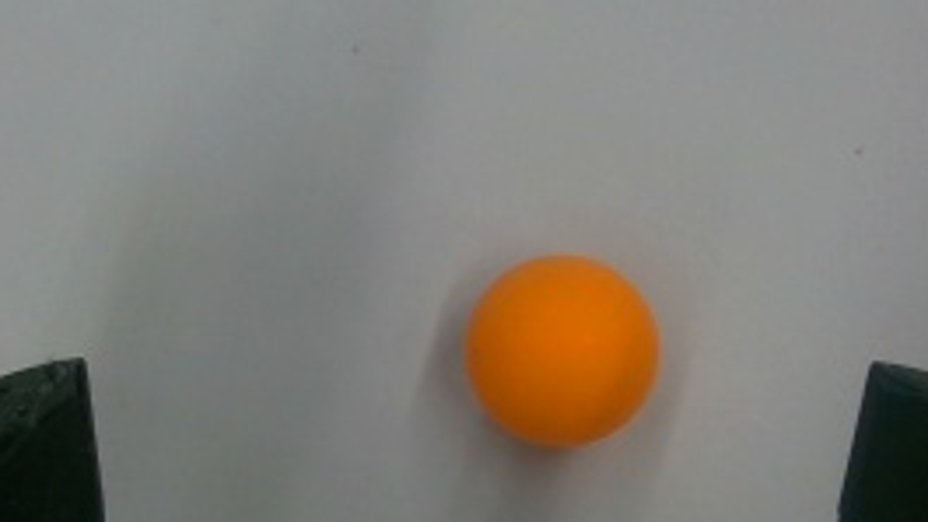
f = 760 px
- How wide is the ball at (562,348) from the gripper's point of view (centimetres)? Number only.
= 4.0
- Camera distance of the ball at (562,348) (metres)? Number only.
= 0.150
